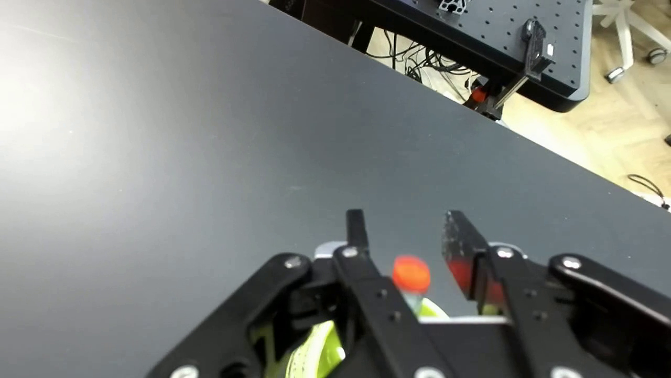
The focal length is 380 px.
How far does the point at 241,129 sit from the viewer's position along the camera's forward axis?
33.7 cm

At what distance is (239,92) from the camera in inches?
13.95

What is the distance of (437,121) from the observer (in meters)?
0.40

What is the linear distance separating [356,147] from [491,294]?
0.26 meters

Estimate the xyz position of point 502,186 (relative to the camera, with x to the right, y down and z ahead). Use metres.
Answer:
(0.163, -0.004, 0.381)

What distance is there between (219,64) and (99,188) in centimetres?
15.6

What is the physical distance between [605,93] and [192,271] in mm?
2063

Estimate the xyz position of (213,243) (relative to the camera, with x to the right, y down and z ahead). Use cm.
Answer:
(-9.3, 3.9, 28.5)

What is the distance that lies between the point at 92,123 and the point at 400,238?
266 mm

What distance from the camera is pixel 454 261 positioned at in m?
0.16

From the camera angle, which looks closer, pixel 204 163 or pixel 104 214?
pixel 104 214

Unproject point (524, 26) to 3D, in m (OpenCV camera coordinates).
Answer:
(0.235, -0.207, 0.486)

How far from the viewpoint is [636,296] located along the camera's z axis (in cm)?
10.3

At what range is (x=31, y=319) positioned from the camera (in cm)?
23.8

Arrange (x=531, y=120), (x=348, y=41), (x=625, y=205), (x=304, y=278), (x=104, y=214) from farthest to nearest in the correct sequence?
(x=531, y=120)
(x=348, y=41)
(x=625, y=205)
(x=104, y=214)
(x=304, y=278)

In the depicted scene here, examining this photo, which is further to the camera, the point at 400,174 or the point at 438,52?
the point at 438,52

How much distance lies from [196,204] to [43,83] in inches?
6.34

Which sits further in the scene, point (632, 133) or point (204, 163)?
point (632, 133)

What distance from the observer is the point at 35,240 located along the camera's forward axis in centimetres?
25.8

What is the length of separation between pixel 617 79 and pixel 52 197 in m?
2.21

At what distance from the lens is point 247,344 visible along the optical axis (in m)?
0.09

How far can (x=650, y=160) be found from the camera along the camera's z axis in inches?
64.14

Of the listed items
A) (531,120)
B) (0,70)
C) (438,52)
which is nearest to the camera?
(0,70)
